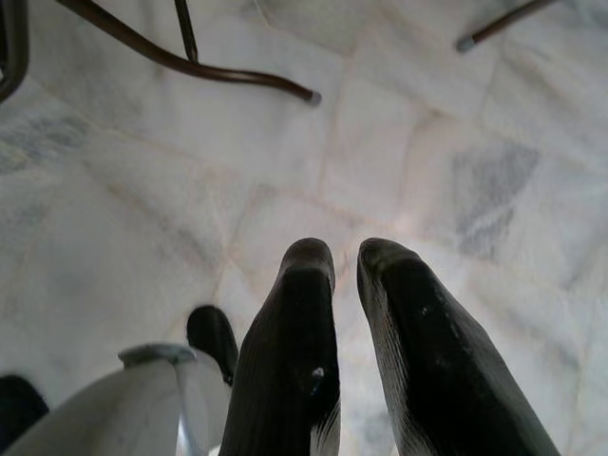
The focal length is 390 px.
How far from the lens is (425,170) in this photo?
2.272 ft

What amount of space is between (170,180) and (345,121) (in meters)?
0.32

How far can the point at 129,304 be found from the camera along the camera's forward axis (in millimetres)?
609

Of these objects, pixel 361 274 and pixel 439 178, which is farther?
pixel 439 178

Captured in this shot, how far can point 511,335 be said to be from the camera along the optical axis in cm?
67.5

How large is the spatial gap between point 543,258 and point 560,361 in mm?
183

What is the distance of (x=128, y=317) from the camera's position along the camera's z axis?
60.6 cm

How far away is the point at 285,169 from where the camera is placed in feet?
2.18

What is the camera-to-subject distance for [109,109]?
64.3 centimetres

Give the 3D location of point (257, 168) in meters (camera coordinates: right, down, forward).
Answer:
(-0.078, -0.095, 0.659)

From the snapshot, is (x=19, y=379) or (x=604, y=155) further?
(x=604, y=155)

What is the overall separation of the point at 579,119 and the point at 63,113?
3.177ft

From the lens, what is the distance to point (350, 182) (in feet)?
2.21

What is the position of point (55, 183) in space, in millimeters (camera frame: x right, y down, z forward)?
(-402, -66, 621)

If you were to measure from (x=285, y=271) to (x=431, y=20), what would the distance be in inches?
32.88

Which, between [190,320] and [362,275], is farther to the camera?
[190,320]

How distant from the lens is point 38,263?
60.3 cm

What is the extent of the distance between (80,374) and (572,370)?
82.7 cm

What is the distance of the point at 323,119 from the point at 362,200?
161 mm

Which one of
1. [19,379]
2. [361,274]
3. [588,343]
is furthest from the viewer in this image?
[588,343]

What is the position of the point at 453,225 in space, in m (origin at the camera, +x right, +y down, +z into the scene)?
(0.268, 0.002, 0.686)

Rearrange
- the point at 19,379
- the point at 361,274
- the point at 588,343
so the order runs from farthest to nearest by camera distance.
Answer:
1. the point at 588,343
2. the point at 19,379
3. the point at 361,274

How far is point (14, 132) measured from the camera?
2.041 feet
